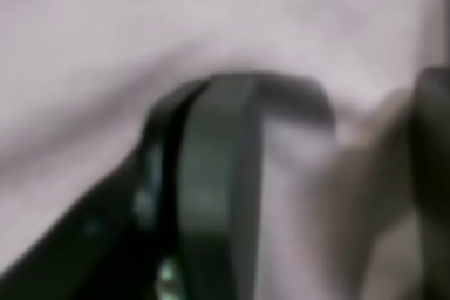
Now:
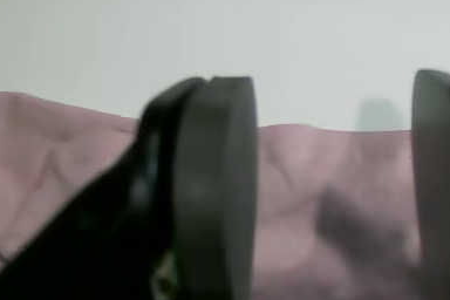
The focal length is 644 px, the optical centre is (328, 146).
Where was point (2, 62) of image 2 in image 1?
out of view
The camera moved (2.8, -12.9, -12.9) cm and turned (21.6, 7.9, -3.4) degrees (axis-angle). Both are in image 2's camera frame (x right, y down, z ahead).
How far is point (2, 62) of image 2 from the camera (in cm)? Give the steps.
Match in image 1: out of view, so can't triangulate
Depth by eye ≈ 30.2 cm
